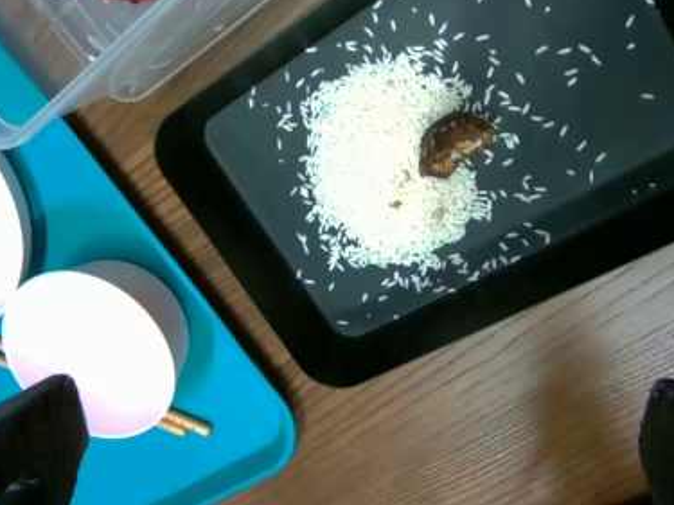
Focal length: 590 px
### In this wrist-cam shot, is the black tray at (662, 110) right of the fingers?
yes

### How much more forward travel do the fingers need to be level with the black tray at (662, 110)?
21.7 centimeters

